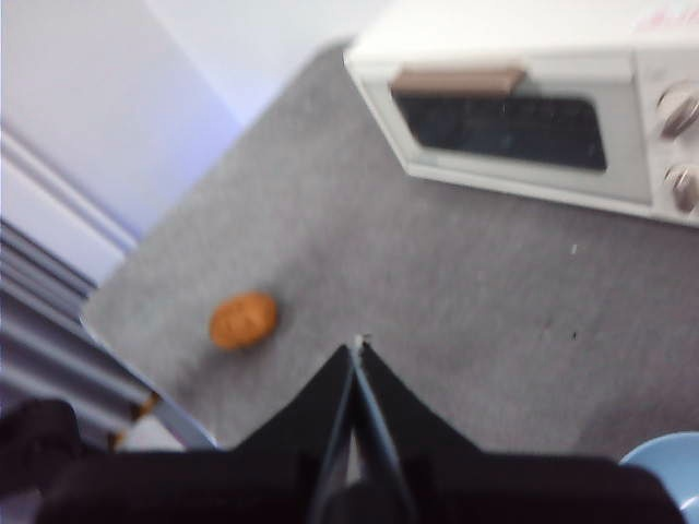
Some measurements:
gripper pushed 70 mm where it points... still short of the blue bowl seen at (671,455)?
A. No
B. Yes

B

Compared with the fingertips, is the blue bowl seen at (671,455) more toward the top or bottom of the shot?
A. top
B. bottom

B

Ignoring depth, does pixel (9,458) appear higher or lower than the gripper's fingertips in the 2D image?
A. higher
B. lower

B

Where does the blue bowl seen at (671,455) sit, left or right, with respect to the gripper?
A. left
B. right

B

